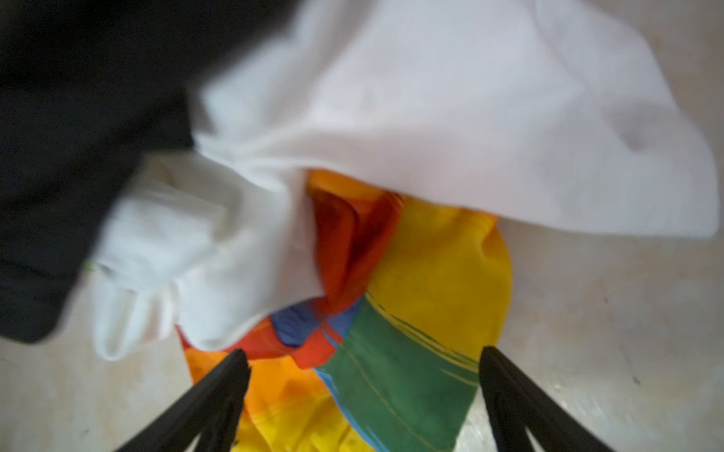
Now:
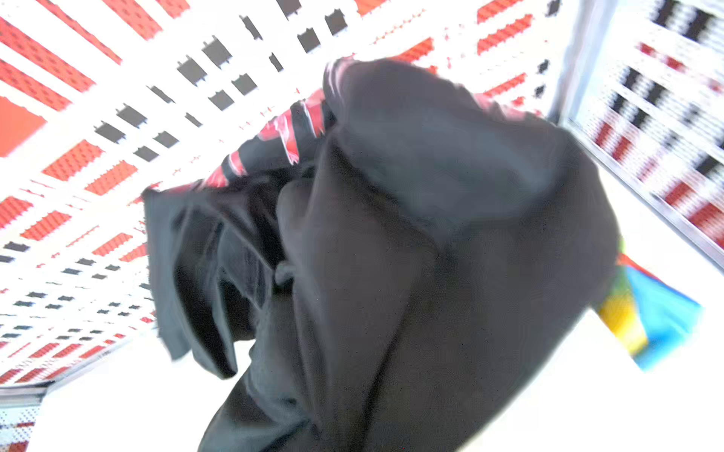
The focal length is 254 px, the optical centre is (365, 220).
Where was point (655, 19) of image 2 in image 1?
out of view
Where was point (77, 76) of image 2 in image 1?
out of view
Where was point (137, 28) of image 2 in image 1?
out of view
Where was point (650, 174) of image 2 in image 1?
out of view
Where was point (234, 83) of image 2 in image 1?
out of view
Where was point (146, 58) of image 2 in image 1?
out of view
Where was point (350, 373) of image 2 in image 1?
moved
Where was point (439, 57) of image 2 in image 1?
out of view
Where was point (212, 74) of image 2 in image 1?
out of view
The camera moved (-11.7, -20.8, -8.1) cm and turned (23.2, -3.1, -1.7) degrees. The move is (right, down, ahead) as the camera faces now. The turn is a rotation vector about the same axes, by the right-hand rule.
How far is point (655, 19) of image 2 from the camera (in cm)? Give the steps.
Match in image 1: out of view, so can't triangulate
Estimated depth ≈ 24.8 cm
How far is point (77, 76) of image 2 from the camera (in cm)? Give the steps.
Match in image 1: out of view, so can't triangulate
Estimated depth ≈ 21.7 cm
